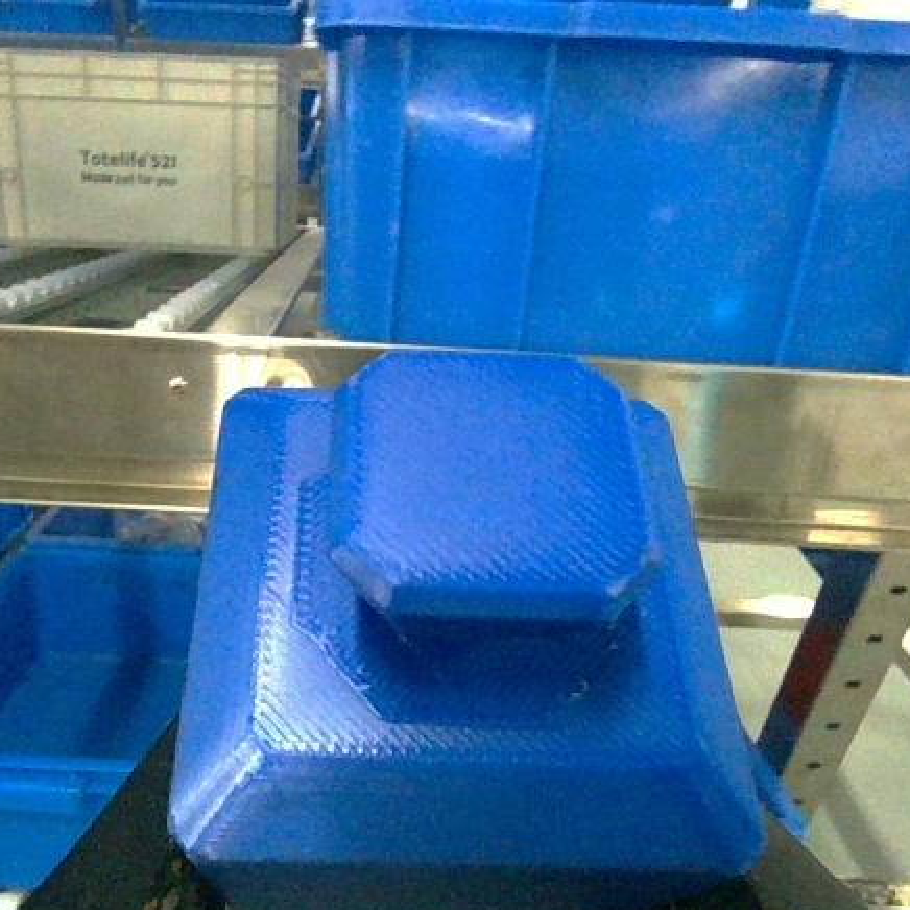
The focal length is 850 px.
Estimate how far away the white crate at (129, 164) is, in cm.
96.5
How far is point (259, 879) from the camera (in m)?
0.067
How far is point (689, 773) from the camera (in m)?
0.062
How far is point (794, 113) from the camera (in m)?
0.397
